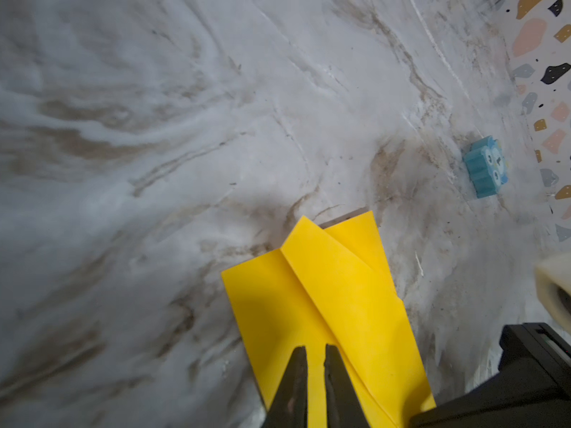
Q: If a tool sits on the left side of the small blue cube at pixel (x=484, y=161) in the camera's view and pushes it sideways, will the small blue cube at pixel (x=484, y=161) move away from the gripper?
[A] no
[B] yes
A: B
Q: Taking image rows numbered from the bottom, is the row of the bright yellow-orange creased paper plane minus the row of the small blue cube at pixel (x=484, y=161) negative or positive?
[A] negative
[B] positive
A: A
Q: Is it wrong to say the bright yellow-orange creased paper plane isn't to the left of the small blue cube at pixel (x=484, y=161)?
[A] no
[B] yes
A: B
